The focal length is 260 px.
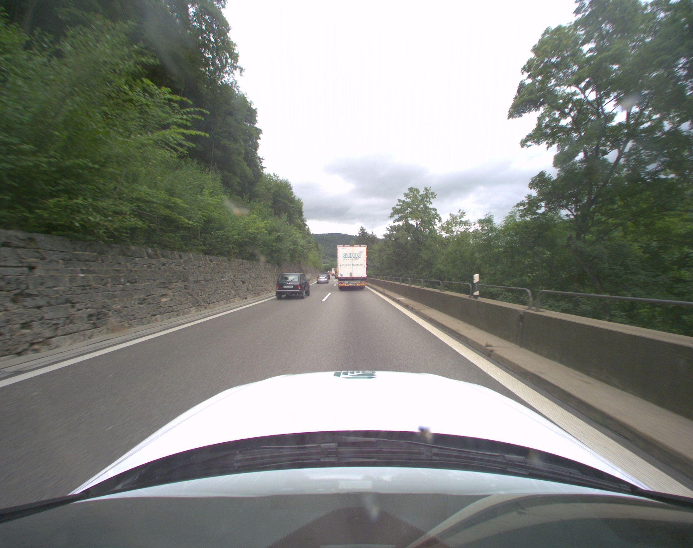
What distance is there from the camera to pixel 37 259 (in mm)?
5406

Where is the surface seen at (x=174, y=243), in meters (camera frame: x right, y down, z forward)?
(-6.82, -1.10, 9.99)

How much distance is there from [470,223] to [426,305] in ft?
99.5

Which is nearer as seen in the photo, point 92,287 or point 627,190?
point 92,287

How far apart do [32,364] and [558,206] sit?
50.3 ft

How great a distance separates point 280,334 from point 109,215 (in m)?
5.30

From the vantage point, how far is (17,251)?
5.12m

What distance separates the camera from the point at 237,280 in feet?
48.2

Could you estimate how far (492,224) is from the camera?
15.0m

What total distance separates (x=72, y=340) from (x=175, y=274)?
4181mm

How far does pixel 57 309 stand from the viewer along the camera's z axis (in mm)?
5514

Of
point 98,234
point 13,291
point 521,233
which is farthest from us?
point 521,233

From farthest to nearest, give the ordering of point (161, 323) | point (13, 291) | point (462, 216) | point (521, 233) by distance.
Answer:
point (462, 216) > point (521, 233) > point (161, 323) > point (13, 291)

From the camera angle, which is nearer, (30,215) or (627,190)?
(30,215)

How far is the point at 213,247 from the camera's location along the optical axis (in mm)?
12835

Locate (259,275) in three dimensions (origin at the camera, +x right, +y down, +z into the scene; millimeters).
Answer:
(-6549, 214, 18544)

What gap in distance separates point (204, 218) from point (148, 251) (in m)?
3.59

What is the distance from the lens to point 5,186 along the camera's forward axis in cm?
507

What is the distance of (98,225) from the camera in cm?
672

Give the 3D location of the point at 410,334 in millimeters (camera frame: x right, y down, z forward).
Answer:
(1496, 1555, 6553)

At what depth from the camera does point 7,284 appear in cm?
482

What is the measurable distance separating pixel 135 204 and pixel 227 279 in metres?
6.25

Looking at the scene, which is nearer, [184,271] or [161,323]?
[161,323]
